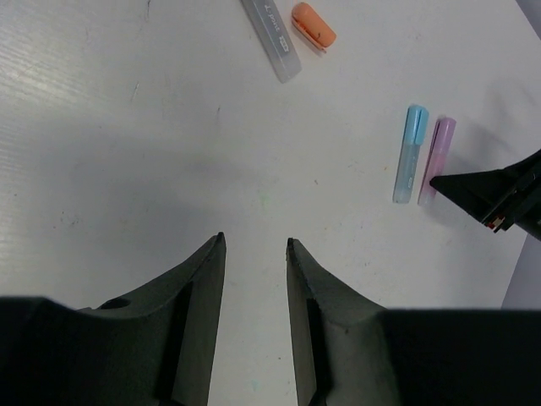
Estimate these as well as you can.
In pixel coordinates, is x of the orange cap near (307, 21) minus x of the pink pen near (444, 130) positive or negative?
Negative.
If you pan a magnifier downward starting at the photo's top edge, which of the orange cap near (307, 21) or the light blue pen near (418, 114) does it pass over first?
The orange cap.
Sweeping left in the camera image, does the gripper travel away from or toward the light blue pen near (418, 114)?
Away from.
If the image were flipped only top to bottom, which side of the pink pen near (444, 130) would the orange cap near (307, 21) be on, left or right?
Left.
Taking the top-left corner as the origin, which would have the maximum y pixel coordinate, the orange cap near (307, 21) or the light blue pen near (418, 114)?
The light blue pen.
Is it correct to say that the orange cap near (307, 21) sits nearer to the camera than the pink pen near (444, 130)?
Yes.
